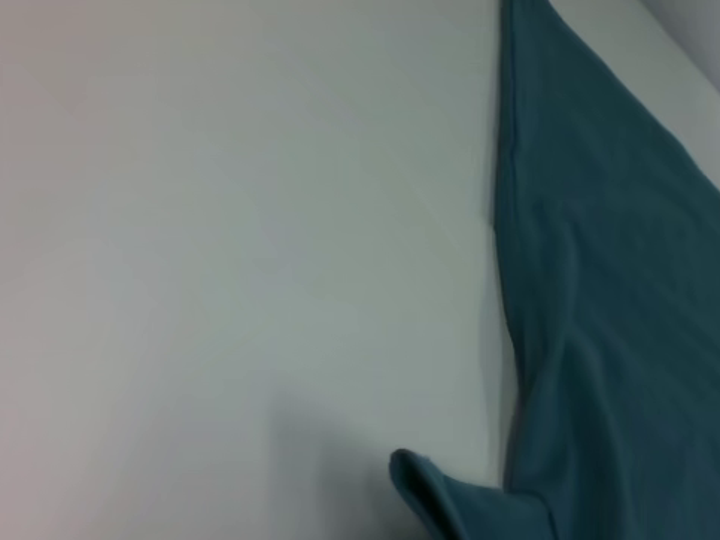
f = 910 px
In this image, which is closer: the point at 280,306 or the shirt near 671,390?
The point at 280,306
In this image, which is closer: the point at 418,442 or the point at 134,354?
The point at 134,354
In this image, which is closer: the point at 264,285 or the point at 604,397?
The point at 264,285
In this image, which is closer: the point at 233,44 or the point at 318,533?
The point at 318,533
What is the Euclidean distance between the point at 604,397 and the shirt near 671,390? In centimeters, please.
Approx. 7.5 cm
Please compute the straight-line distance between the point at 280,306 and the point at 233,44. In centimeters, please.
Approx. 10.3 cm
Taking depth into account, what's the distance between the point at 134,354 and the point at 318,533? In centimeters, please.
Approx. 5.9 cm
